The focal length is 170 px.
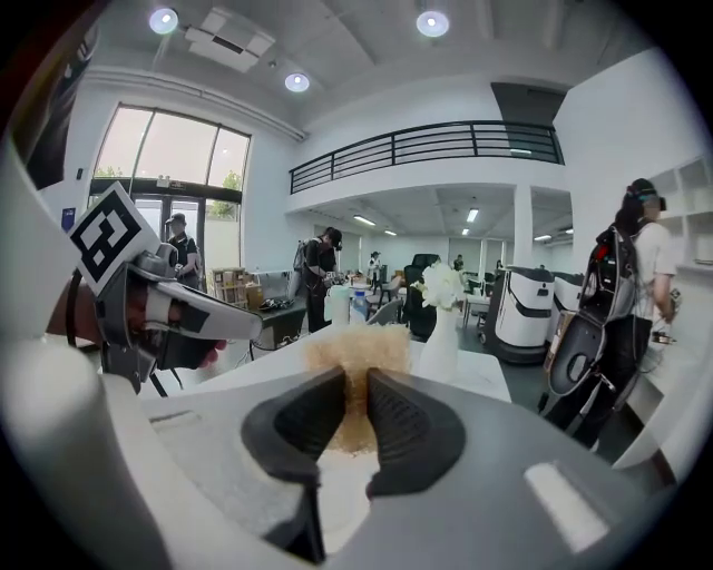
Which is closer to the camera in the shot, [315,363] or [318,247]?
[315,363]

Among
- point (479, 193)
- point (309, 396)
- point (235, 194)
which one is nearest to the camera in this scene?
point (309, 396)

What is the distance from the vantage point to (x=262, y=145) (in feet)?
11.05

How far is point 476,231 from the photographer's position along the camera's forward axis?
4792 millimetres

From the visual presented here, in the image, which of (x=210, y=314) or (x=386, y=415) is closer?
(x=386, y=415)

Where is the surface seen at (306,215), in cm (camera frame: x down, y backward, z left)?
(-217.9, -491.4, 162.7)

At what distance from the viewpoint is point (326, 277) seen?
1.89m

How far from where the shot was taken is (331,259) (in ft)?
6.37

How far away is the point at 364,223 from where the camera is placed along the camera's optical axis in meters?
5.75

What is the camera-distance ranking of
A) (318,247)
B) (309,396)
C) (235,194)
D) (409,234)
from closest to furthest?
(309,396) < (318,247) < (235,194) < (409,234)

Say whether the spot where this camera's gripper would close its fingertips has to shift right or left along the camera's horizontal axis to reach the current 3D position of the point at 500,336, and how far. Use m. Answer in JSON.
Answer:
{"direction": "right", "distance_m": 1.668}

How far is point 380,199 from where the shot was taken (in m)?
3.88

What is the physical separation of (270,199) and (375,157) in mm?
2886

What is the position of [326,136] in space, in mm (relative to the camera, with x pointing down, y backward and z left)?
(-3908, -3524, 839)

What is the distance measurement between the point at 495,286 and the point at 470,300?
2.279 ft

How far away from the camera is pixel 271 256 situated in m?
4.12

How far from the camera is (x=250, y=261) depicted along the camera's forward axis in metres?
3.68

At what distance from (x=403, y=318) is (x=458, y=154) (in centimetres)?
305.0

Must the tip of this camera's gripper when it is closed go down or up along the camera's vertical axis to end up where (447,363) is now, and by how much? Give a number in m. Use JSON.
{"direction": "down", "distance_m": 0.151}

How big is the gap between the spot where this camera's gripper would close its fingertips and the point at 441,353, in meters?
0.38

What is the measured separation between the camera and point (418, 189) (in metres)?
2.79

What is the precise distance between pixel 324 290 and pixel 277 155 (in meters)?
4.59

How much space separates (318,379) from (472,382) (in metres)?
0.52

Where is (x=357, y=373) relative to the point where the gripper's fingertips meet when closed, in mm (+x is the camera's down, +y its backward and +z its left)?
(4, 6, -6)

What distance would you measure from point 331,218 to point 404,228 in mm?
2674

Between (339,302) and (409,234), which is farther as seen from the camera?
(409,234)

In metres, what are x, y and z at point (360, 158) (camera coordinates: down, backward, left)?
(-2.789, -3.195, -0.032)
